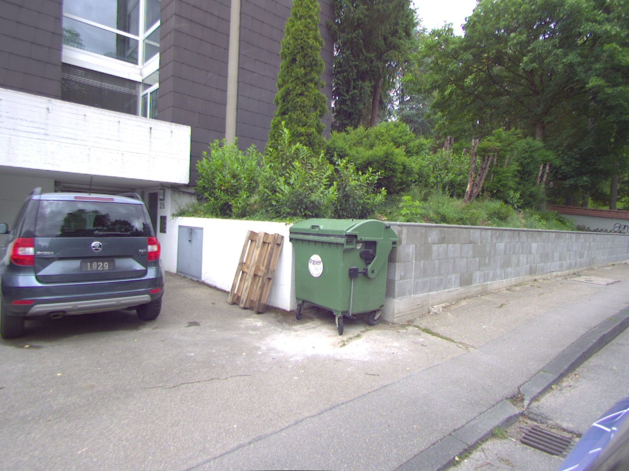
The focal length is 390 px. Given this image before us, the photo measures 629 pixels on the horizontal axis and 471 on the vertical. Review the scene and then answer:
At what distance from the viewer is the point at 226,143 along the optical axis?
10.3m

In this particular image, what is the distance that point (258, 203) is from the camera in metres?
7.36

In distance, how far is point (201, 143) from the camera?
9695 mm

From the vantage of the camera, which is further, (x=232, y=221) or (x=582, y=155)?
(x=582, y=155)

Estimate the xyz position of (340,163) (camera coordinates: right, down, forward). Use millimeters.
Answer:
(557, -1520, 8568)

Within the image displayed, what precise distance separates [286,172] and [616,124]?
19.9 m

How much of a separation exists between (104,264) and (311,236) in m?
2.59

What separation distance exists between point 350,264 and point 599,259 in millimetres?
12720

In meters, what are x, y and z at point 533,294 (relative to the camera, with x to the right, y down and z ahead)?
(4.14, 1.08, 7.68)

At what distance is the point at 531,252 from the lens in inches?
367

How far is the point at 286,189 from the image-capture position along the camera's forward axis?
6601 millimetres

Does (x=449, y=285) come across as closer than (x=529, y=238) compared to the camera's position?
Yes

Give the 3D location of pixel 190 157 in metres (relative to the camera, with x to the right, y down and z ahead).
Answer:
(-3.00, -1.81, 9.20)

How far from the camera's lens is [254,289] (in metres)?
6.22

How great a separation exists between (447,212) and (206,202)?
552cm

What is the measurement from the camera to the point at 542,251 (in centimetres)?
985

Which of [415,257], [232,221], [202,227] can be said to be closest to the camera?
[415,257]

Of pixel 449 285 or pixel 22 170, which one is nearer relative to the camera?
pixel 449 285

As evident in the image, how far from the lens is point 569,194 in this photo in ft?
82.4

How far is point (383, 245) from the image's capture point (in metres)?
5.23

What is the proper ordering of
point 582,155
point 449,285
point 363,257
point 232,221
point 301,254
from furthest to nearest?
point 582,155, point 232,221, point 449,285, point 301,254, point 363,257

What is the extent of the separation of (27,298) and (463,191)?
13441 millimetres

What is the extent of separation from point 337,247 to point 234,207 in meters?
3.87
